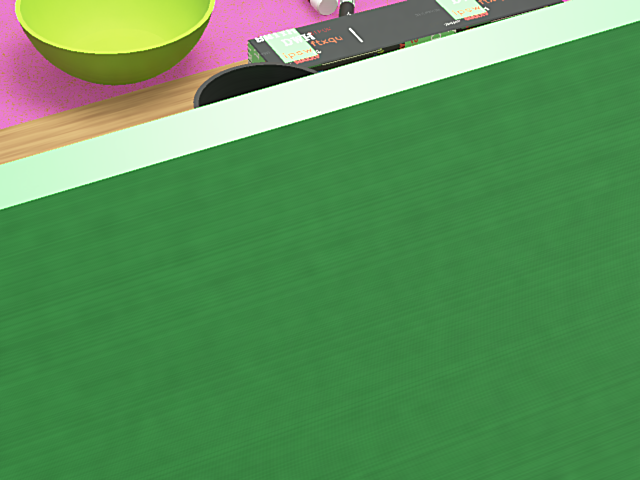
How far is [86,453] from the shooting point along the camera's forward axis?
69.1cm

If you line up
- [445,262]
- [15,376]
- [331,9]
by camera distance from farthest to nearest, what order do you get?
[331,9] → [445,262] → [15,376]

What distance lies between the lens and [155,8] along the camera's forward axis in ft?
5.150

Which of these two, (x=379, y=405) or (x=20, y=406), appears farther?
(x=379, y=405)

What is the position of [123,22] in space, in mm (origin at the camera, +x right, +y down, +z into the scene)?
(-133, -147, 1572)

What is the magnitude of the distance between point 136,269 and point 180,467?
80mm

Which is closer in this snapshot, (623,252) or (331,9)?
(623,252)

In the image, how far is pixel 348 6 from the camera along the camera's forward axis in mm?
1582

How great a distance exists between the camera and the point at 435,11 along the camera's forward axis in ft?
4.961

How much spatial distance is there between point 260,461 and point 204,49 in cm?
85.5

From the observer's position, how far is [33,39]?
149.0 centimetres

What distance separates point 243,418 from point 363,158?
0.093 meters

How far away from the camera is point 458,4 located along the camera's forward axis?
1519 mm

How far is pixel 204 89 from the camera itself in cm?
135.4

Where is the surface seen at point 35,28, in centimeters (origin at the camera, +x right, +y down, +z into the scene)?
(-18.7, -13.9, 153.2)

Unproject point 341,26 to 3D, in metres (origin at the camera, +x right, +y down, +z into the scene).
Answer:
(0.014, -0.137, 1.498)

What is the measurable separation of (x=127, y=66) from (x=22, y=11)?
0.091 m

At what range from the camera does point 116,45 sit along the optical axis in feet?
5.102

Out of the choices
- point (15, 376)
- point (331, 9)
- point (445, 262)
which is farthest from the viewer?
point (331, 9)

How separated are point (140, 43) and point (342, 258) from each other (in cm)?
87.7

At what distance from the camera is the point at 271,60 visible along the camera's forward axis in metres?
1.465

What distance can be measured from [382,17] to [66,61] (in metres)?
0.206
